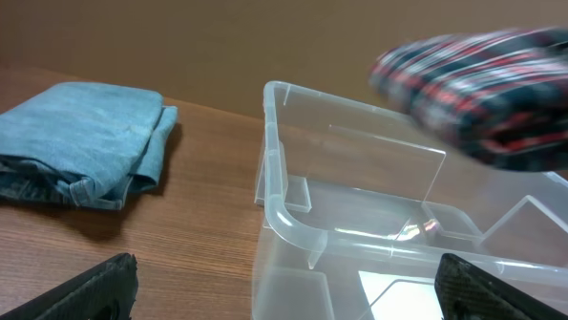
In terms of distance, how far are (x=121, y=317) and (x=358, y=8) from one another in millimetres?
549

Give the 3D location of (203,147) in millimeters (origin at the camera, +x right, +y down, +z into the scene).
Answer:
(-122, -19, 473)

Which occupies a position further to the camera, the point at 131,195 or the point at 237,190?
the point at 237,190

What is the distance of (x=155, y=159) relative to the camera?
1.213 feet

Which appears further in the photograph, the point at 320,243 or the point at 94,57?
the point at 94,57

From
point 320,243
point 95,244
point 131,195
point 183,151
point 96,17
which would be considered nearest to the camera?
point 320,243

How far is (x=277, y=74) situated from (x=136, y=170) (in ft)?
1.065

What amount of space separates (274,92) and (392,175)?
0.236m

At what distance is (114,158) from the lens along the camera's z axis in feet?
1.039

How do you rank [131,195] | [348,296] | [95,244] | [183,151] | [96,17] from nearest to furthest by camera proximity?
[348,296], [95,244], [131,195], [183,151], [96,17]

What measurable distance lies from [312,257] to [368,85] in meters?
0.475

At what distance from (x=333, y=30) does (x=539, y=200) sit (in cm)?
39.7

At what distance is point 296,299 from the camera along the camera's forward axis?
21.7cm

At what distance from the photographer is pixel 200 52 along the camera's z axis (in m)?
0.548

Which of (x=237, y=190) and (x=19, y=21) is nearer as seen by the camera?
(x=237, y=190)

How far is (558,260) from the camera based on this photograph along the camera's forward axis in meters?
0.353

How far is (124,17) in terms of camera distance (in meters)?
0.515

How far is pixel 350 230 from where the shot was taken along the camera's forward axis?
0.397 metres

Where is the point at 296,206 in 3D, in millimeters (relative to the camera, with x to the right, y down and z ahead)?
(16, 60, 401)

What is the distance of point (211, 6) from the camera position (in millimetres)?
509

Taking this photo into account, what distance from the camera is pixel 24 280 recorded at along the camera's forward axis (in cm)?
24.1

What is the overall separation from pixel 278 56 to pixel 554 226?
1.548 feet

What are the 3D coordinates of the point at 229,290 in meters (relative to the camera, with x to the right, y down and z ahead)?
(-0.049, 0.117, 0.279)
